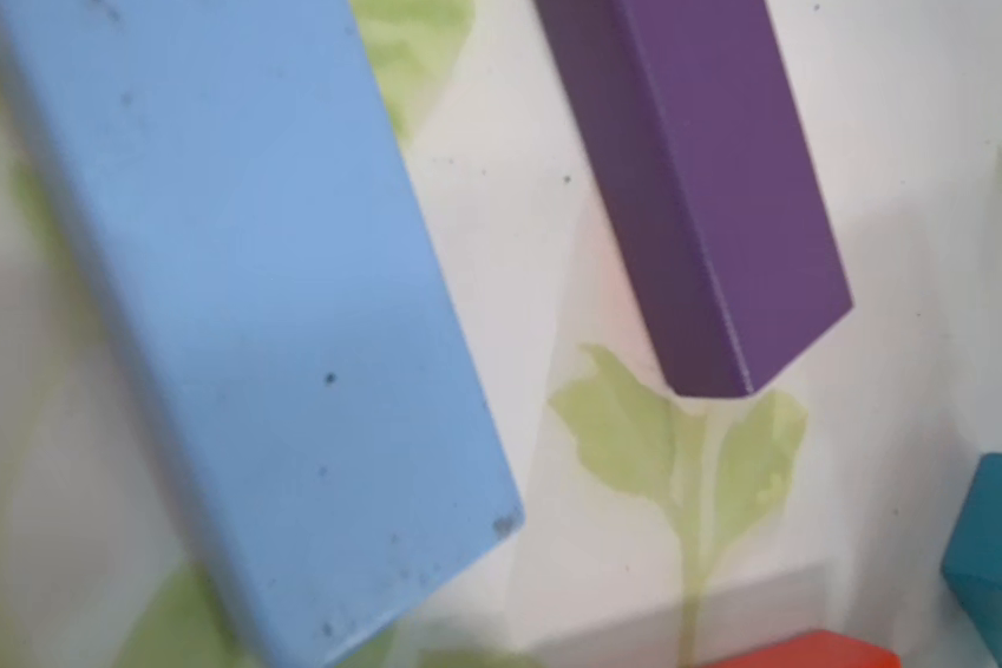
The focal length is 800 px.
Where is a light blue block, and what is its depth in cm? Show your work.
Location: (187, 74)
Edge pixels: (112, 335), (424, 226)
Span in the image = sqrt((424 - 112)^2 + (335 - 226)^2) = 330 px
True span ≈ 2.9 cm
Depth = focal length * true span / span in the image = 800 * 2.9 / 330 = 7.0 cm
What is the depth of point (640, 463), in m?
0.115
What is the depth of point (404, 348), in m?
0.079
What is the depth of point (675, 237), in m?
0.106
